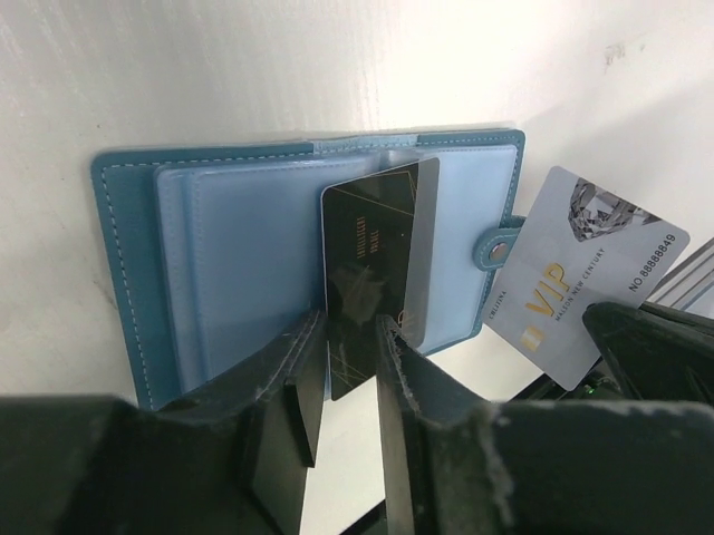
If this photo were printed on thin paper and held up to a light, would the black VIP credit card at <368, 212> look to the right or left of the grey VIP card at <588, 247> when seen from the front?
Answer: Left
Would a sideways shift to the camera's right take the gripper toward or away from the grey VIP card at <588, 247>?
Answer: Toward
